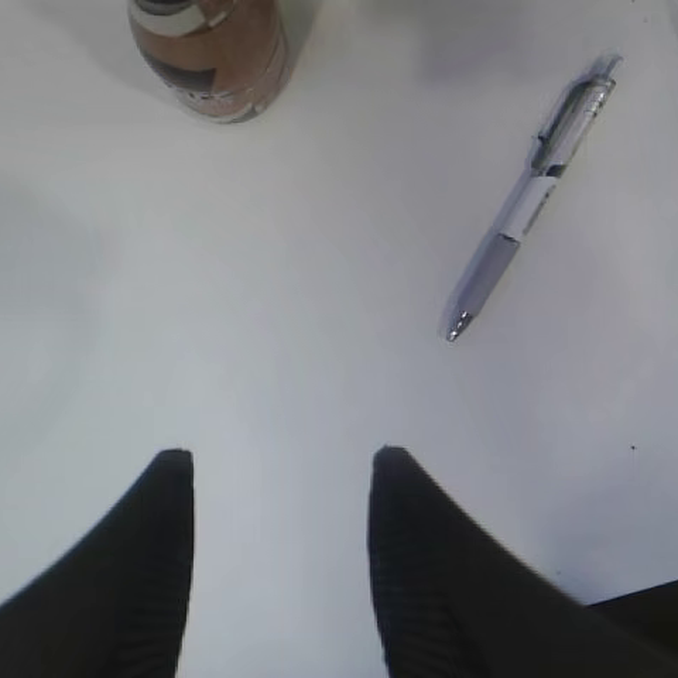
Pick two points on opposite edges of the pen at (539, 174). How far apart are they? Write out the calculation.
Actual size ≈ 14.2 cm
Endpoints: (446, 332), (603, 67)
Apparent size = √((603 − 446)² + (332 − 67)²) = 308 px
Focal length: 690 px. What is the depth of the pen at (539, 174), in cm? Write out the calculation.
Distance from the camera = focal length × actual size ÷ apparent size = 690 × 14.2 ÷ 308 = 31.8 cm
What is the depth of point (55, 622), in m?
0.07
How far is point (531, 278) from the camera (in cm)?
33.6
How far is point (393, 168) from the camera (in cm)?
33.8
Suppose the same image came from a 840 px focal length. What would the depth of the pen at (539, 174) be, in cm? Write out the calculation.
Distance from the camera = focal length × actual size ÷ apparent size = 840 × 14.2 ÷ 308 = 38.7 cm
